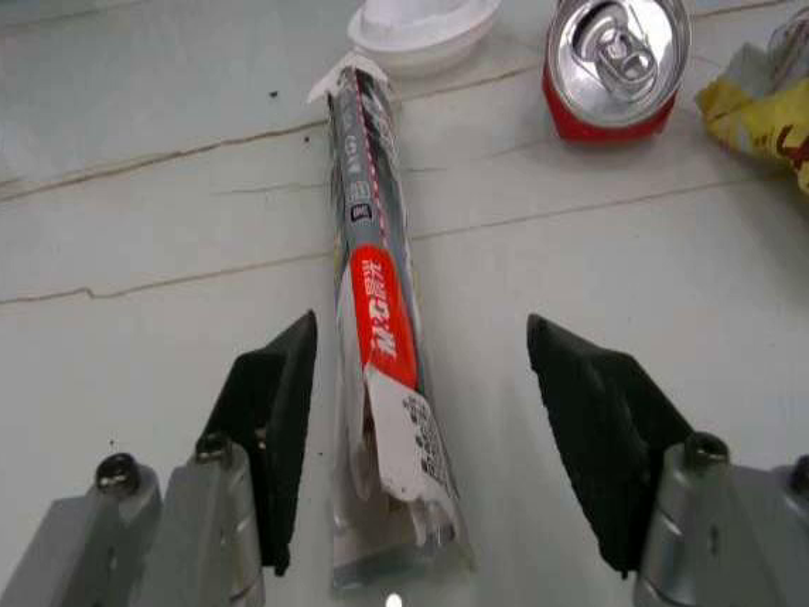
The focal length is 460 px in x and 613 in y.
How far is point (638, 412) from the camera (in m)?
0.087
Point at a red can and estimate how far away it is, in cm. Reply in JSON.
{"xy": [615, 64], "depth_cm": 18.8}
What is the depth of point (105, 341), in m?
0.190
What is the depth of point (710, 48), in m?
0.237
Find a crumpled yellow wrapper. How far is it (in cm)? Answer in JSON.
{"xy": [775, 99], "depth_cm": 16.4}
